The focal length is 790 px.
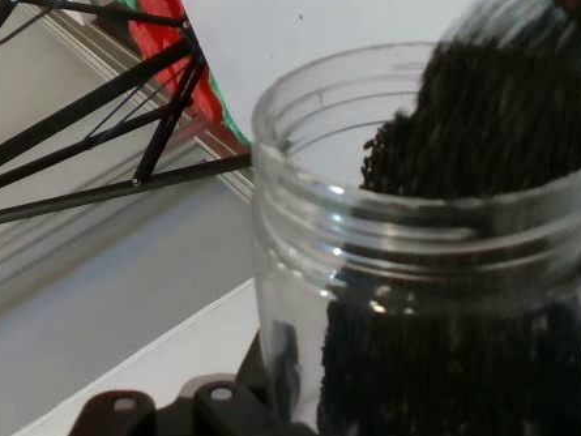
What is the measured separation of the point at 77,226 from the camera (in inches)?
43.69

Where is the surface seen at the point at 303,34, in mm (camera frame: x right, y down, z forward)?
(9, -130, 559)

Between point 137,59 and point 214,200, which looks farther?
point 137,59

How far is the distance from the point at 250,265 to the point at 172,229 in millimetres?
169

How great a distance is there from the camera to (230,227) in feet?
3.500

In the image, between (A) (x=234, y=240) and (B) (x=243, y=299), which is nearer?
(B) (x=243, y=299)

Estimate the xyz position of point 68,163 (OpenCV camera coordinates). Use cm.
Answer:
(-34.5, -8.5, 121.1)

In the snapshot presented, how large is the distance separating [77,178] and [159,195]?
132 mm

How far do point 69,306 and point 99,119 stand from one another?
0.374 metres

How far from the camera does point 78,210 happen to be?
111.0 centimetres

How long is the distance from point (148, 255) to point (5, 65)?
91.8 cm

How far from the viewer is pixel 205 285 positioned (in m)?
0.992

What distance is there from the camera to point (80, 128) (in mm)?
1278

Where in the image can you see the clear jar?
(438, 253)

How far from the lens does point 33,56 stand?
176.7 cm

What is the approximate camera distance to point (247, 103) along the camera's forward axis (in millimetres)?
767

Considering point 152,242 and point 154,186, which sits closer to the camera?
point 154,186

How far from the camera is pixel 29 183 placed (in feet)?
3.949
